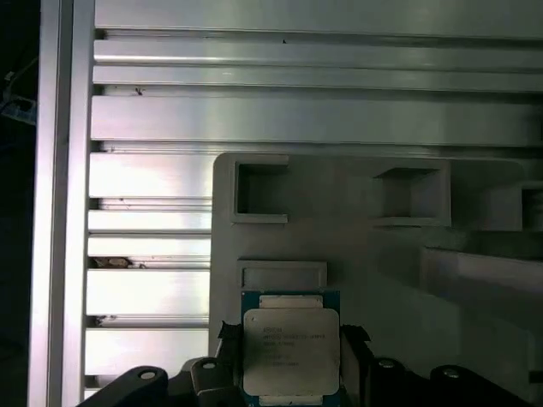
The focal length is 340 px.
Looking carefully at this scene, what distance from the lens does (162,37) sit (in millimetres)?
241

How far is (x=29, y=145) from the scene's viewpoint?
103.5 cm

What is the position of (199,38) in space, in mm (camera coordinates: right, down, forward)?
(-51, -118, 242)

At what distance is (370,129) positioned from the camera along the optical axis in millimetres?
240

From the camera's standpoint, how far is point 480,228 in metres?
0.223

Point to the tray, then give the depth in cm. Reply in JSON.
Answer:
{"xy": [341, 222], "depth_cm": 22.8}

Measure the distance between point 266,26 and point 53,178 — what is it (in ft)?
0.600

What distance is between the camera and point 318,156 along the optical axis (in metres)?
0.231

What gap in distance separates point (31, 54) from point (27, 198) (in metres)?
0.449

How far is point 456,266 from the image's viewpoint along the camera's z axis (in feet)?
0.627

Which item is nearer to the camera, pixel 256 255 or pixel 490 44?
pixel 256 255

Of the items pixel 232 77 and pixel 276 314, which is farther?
pixel 232 77

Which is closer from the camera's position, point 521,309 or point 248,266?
point 521,309

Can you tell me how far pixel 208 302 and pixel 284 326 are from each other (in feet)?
0.302

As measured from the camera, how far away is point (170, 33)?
9.50 inches

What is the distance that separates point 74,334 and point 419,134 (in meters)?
0.275

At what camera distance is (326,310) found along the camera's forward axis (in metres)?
0.151

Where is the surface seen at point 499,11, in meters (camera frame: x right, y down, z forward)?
(0.167, -0.140, 0.248)

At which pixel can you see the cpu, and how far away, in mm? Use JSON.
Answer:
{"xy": [292, 349], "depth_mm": 148}
